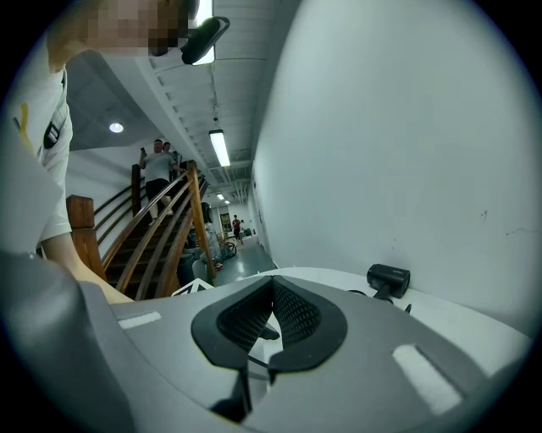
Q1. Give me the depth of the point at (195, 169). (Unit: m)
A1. around 2.262 metres

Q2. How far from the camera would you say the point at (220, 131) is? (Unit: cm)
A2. around 151.6 centimetres

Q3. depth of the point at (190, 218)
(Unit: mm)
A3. around 2042 millimetres

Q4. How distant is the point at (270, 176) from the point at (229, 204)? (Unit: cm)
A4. around 332.1 centimetres

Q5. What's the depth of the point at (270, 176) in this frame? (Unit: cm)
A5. around 159.9 centimetres

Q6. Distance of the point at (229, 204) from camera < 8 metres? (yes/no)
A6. yes

